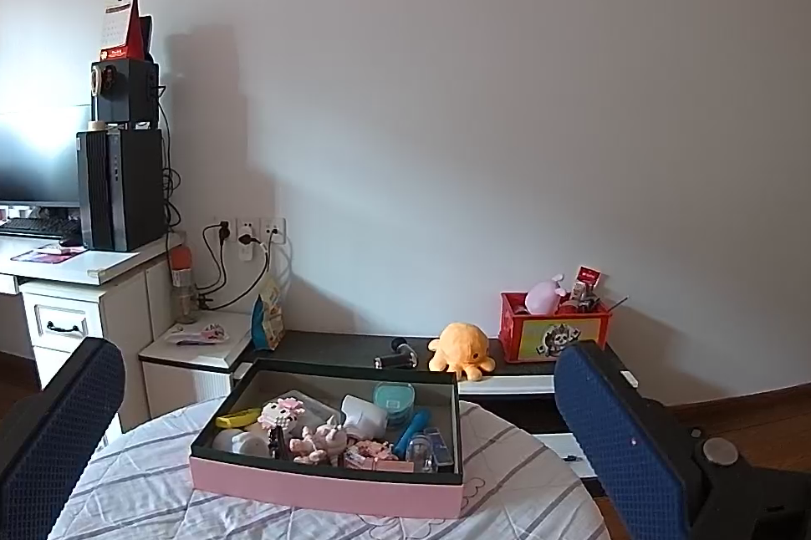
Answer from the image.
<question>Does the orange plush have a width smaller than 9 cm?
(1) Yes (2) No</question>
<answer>2</answer>
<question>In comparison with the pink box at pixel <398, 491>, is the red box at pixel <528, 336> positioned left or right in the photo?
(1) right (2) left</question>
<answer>1</answer>
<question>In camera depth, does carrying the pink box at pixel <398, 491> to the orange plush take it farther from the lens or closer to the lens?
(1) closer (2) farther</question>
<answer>2</answer>
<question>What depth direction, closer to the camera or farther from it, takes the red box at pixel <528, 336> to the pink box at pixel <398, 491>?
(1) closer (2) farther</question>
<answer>1</answer>
